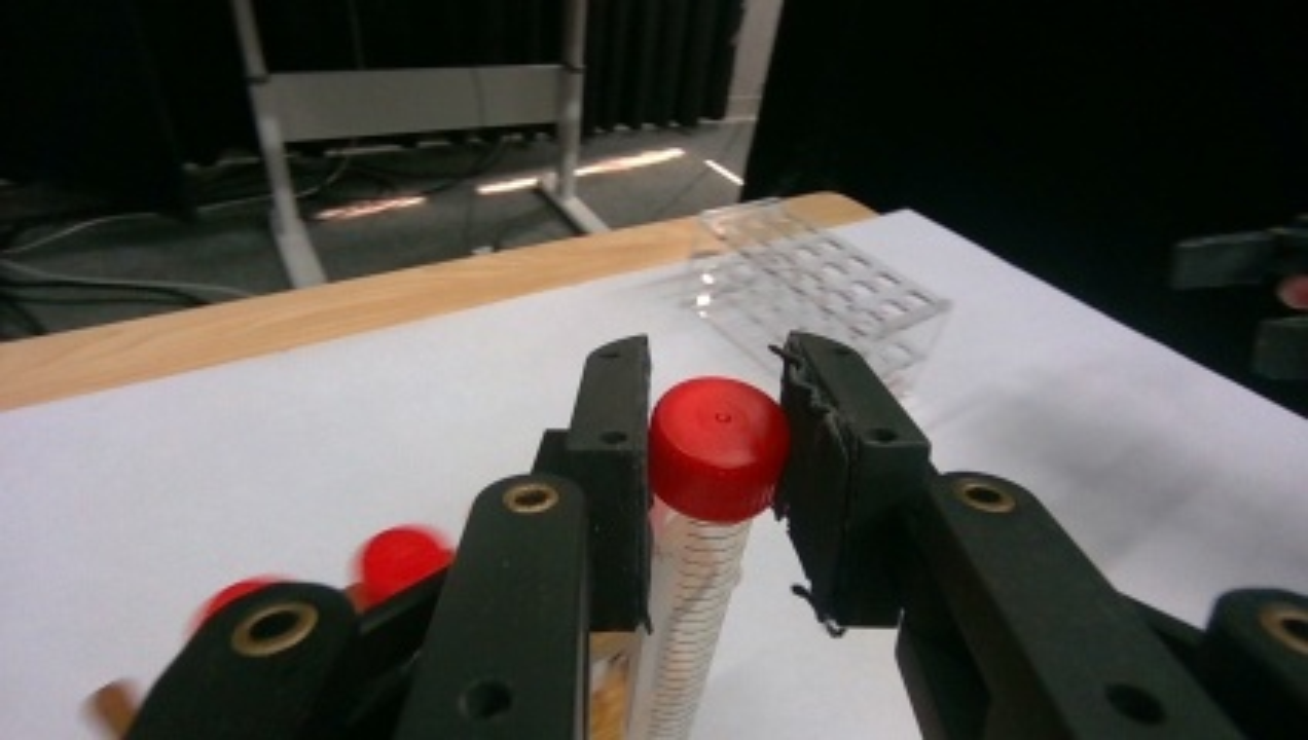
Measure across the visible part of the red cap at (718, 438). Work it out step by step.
Actual span ≈ 2.0 cm
Edge pixels: (699, 515), (733, 381)
Span in pixels = √((733 - 699)² + (515 - 381)²) = 138 px
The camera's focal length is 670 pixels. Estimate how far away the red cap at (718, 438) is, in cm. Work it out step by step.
Distance from the camera = focal length · actual span / span in pixels = 670 · 2.0 / 138 = 9.7 cm
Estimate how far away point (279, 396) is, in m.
0.367
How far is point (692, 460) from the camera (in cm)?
8.6
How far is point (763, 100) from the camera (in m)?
1.558
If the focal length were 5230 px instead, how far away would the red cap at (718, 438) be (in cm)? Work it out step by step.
Distance from the camera = focal length · actual span / span in pixels = 5230 · 2.0 / 138 = 75.8 cm
